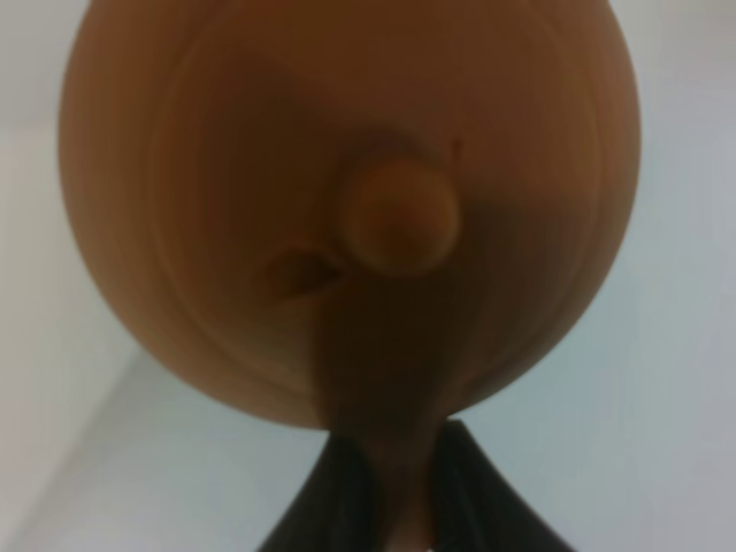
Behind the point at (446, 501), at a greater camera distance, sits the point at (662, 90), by 0.09 m.
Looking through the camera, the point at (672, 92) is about 0.18 m away.
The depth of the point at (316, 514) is 0.09 m.
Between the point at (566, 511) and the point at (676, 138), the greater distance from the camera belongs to the point at (566, 511).
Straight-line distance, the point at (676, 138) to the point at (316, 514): 0.15 m.
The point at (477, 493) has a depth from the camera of 0.09 m.
